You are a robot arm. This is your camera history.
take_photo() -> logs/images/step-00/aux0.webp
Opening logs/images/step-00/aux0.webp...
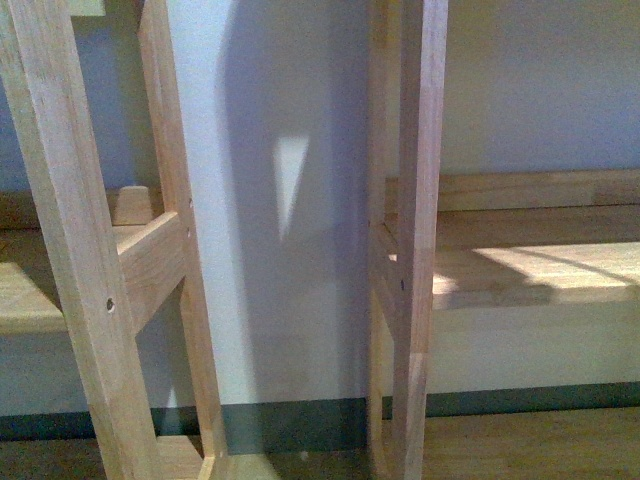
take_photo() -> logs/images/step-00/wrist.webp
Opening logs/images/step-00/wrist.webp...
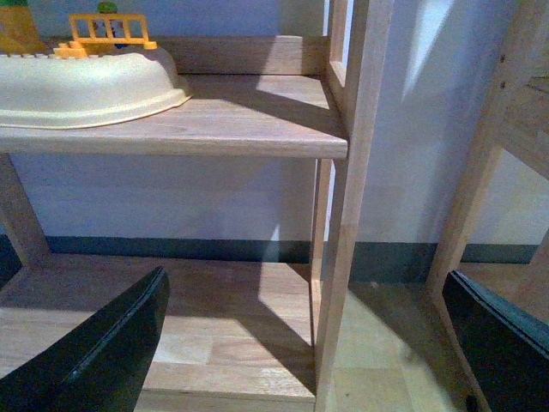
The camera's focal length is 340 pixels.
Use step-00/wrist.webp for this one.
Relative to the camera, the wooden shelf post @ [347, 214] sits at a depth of 32.4 cm.
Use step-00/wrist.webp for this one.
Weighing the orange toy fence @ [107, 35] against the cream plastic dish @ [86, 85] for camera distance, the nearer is the cream plastic dish.
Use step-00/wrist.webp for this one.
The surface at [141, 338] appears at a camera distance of 8.3 cm.
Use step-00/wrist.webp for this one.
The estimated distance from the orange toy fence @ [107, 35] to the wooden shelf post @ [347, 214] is 31.1 cm.
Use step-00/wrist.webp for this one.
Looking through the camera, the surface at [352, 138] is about 28.8 cm away.
